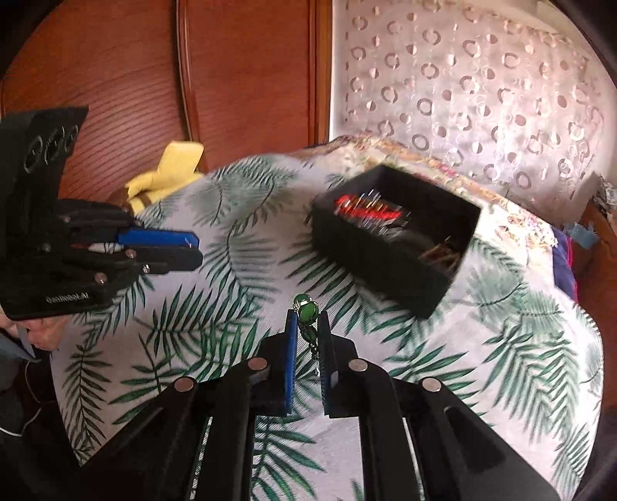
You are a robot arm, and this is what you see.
What distance is the surface at (x=275, y=382) from the camera at? Round it.
It's roughly 0.08 meters from the lens.
What distance is the surface at (x=177, y=160) from the camera at? Round it.
It's roughly 0.51 meters from the lens.
What distance is the surface at (x=338, y=253) from the camera at? Round it.
It's roughly 0.21 meters from the lens.
What distance is the surface at (x=251, y=128) from the camera at? Round it.
It's roughly 0.92 meters from the lens.
What distance is the surface at (x=411, y=144) from the camera at? Round it.
It's roughly 1.73 meters from the lens.
What distance is the surface at (x=366, y=400) from the camera at? Round it.
It's roughly 0.06 meters from the lens.
i need the depth for the surface at (x=154, y=212)
Round it.
0.30 meters.
